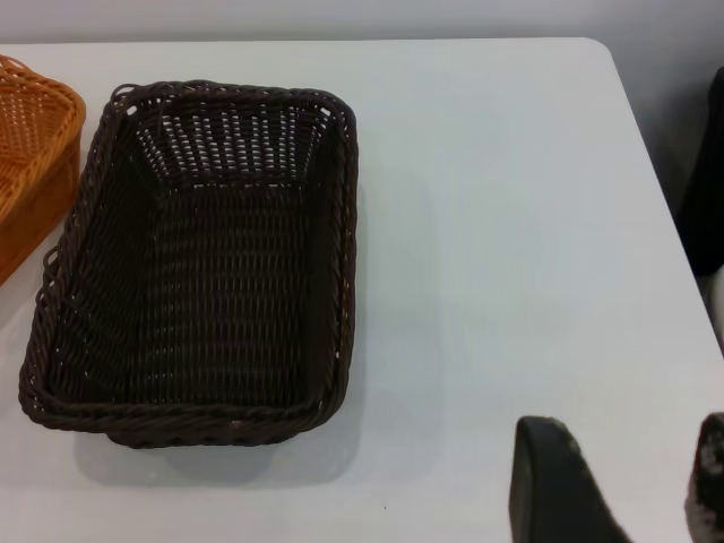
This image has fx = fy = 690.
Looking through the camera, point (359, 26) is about 79 cm away.
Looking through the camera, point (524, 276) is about 58 cm away.
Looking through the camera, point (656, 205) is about 63 cm away.
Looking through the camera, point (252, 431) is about 40 cm away.
